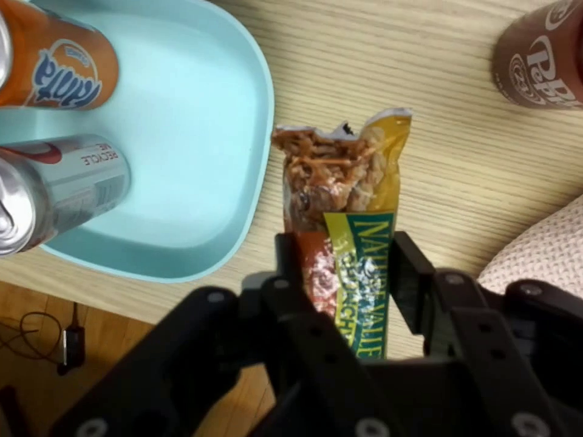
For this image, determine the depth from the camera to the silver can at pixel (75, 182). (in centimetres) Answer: I'd estimate 23.9 centimetres.
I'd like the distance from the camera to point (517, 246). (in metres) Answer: Roughly 0.287 metres.
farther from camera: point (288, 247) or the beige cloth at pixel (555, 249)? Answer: The beige cloth at pixel (555, 249) lies farther out.
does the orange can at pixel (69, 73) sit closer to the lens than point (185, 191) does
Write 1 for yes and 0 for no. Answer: 1
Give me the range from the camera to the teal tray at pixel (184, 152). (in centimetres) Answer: 30.9 centimetres, roughly.
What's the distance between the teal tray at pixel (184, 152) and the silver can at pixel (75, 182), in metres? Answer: That's roughly 0.087 metres.
